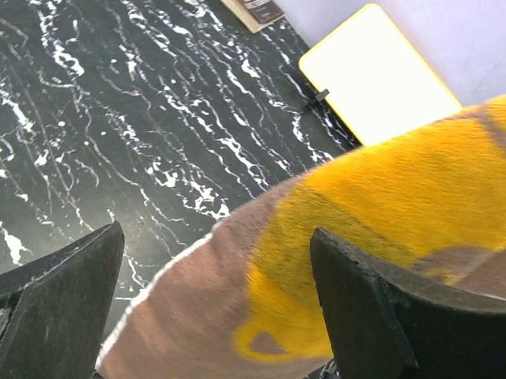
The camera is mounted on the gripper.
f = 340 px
left or right from the jaws to the towel at column 440, row 197	right
sensor-to-towel at column 440, row 197 distance	0.122 m
